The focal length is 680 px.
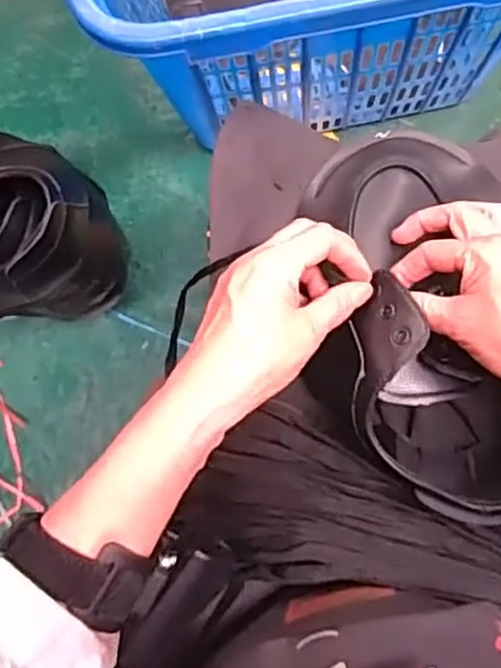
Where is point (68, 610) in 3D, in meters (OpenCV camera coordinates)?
(-0.081, 0.120, 0.356)

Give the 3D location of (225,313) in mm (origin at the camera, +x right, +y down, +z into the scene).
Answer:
(-12, -13, 374)

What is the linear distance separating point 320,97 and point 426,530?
542 millimetres

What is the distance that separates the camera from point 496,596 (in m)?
0.40

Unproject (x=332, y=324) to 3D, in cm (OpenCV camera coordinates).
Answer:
(4.8, -0.8, 39.4)

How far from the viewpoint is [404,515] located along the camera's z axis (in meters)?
0.42

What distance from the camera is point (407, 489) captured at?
1.369 feet

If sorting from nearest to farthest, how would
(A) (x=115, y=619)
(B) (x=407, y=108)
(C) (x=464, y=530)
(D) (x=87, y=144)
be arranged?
(A) (x=115, y=619) < (C) (x=464, y=530) < (B) (x=407, y=108) < (D) (x=87, y=144)

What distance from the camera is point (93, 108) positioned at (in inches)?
36.06

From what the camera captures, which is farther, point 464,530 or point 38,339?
point 38,339

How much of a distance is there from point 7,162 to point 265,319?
0.34m

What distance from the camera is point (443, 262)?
390 millimetres

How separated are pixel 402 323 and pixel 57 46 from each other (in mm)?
758

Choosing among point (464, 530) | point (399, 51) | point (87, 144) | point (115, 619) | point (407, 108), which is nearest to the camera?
point (115, 619)

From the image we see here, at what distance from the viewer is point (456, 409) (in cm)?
45.7

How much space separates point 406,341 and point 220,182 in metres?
0.22

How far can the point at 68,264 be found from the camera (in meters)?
0.59

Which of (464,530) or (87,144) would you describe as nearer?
(464,530)

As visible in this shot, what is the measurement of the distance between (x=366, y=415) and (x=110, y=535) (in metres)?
0.14

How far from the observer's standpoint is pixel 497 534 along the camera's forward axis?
0.40m

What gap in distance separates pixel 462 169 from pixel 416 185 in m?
0.04

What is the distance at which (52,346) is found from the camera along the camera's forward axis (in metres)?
0.88

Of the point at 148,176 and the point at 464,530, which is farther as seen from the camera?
the point at 148,176
